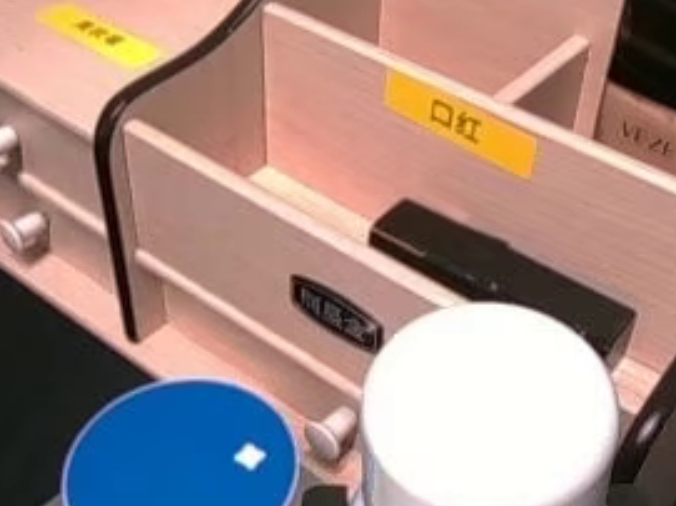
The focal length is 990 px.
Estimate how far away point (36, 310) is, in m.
0.332
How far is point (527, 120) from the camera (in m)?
0.258
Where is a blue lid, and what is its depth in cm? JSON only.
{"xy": [180, 474], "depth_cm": 22.4}
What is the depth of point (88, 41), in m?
0.315
